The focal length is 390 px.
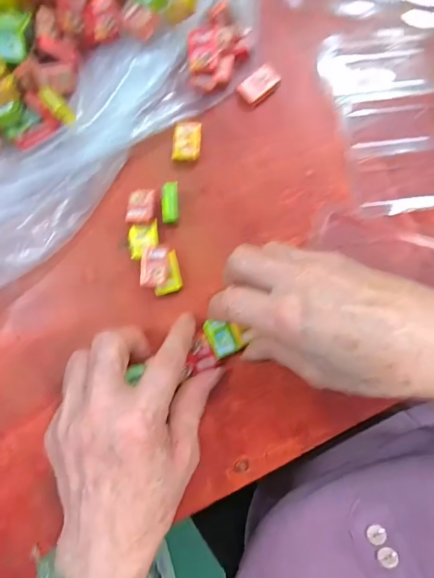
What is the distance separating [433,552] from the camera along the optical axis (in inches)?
9.19

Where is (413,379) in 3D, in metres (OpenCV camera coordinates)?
(0.092, 0.042, 0.182)

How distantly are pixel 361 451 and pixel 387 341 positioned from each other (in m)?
0.207

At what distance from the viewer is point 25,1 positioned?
250 mm

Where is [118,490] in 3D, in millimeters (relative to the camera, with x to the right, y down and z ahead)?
(-51, 104, 200)

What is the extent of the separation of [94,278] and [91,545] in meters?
0.159

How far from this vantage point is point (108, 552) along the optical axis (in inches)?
7.82

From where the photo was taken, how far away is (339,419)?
26.0 cm

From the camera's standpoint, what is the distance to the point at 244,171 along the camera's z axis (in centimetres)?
27.2

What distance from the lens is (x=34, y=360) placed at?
0.889 ft

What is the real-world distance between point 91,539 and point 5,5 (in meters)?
0.321

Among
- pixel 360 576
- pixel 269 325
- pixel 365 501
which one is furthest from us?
pixel 365 501

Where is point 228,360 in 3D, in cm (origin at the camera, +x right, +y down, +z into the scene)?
(0.8, 4.8, 26.0)

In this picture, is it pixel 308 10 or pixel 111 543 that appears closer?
pixel 111 543

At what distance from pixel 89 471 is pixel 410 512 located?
210 millimetres

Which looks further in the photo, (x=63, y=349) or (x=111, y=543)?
(x=63, y=349)

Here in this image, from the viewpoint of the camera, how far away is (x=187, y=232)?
0.267m

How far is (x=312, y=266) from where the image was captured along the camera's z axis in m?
0.207

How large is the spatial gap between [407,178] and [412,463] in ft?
0.673

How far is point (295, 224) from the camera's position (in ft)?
0.878

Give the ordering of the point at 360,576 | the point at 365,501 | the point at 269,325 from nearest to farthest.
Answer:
the point at 269,325, the point at 360,576, the point at 365,501

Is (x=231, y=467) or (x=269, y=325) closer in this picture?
(x=269, y=325)

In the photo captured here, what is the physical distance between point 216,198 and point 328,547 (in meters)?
0.254
